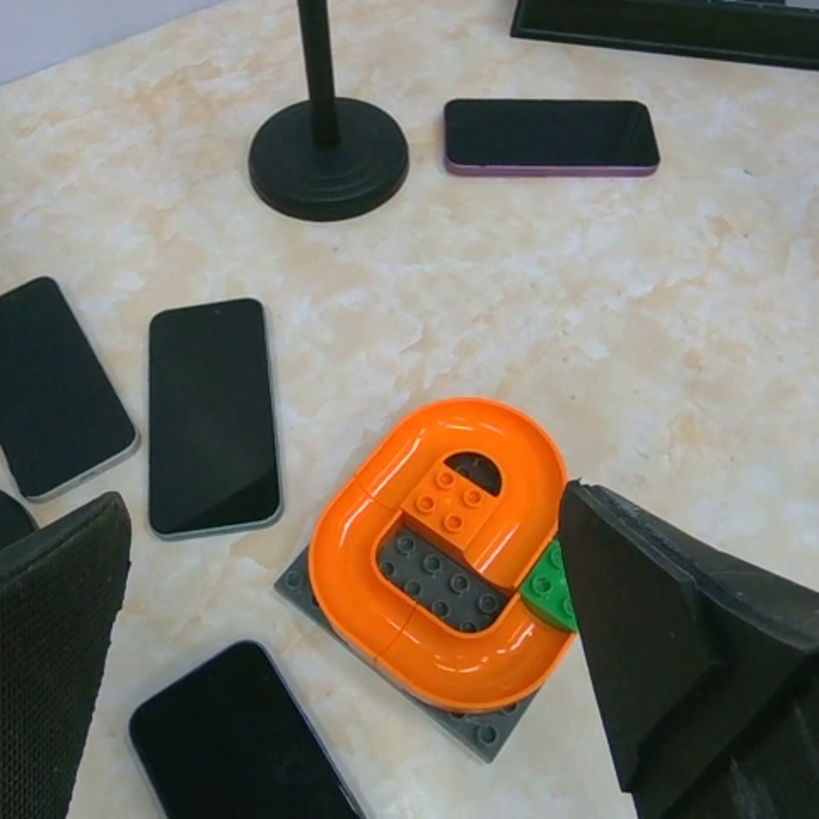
Q1. from the fingertips, is the purple-edged phone located at column 514, row 137 under 60 cm away
A. No B. Yes
A1. B

Q2. For the next grasp on the orange toy track located at column 470, row 673, shift left or shift right?
A. left B. right
A2. B

Q3. Can you see if the phone stand located at column 328, row 149 is left of the fingertips?
A. No B. Yes
A3. B

Q4. What advance is still needed to bring the fingertips level with the phone stand located at column 328, row 149?
A. 183.5 cm B. 403.0 cm C. 83.5 cm D. 38.0 cm
A4. D

